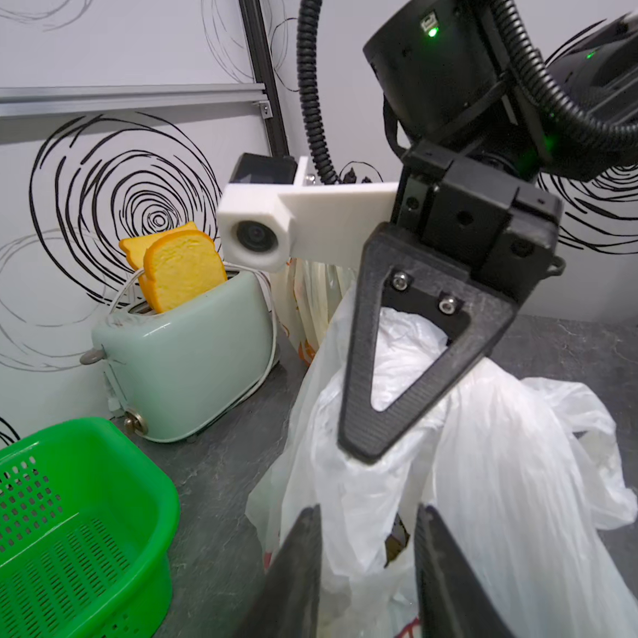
The plastic bag at 525,489 is positioned to the gripper's right.
Relative to the camera, the plastic bag at 525,489 sits at a depth of 11.5 cm.
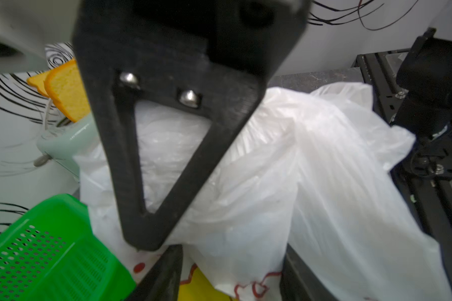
The green basket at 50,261 is positioned to the gripper's left.
Relative to the camera, the plastic bag at 313,154 sits at a depth of 7.5 cm.
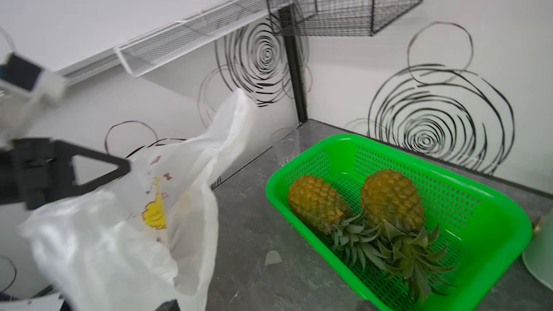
The green basket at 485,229 is positioned to the gripper's right.
Relative to the camera, the pineapple at 391,199 sits at a depth of 37.7 cm.
